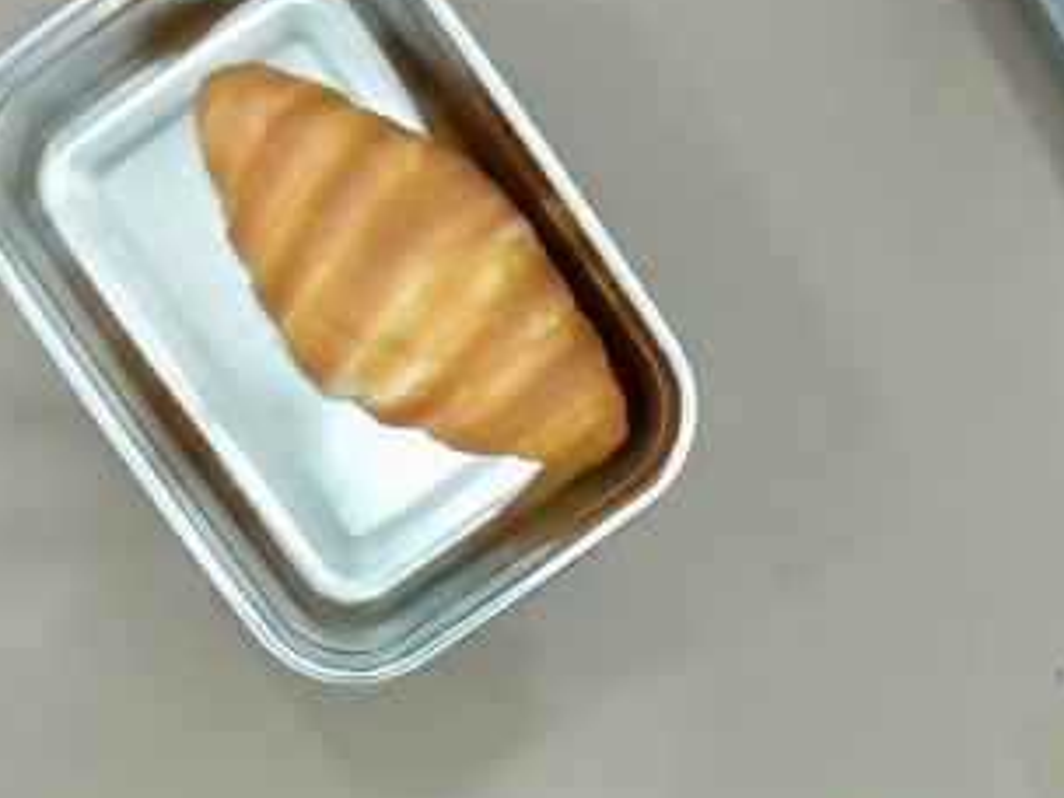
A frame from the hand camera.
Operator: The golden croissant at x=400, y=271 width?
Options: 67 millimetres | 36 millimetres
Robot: 67 millimetres
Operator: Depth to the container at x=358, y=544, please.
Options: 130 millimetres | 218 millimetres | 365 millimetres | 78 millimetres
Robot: 365 millimetres
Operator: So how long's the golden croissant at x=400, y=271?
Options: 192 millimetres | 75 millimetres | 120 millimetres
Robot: 120 millimetres
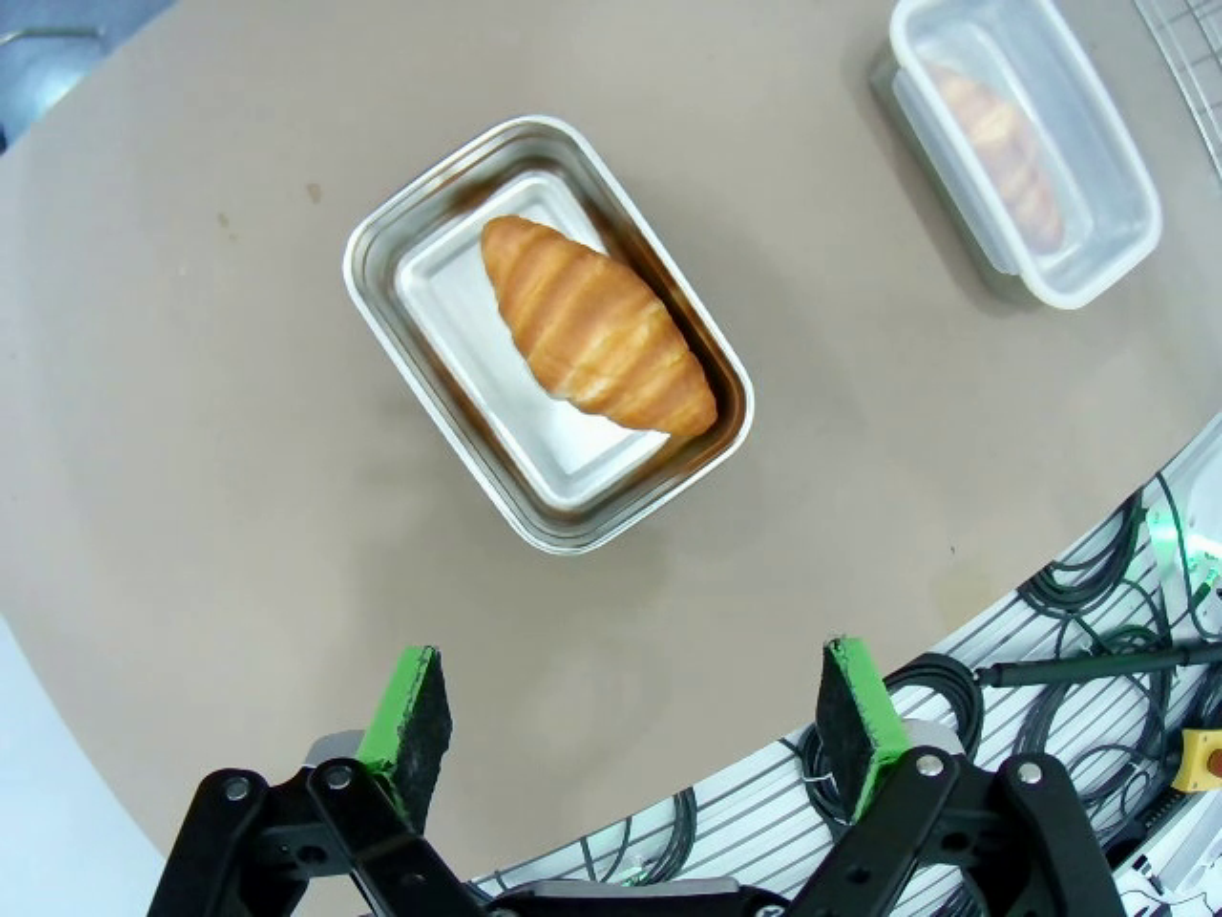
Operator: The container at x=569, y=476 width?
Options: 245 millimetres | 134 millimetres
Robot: 134 millimetres
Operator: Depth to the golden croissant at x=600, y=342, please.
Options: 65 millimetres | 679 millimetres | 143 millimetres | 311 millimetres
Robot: 311 millimetres
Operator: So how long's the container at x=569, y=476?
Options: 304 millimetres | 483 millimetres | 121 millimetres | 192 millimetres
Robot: 192 millimetres
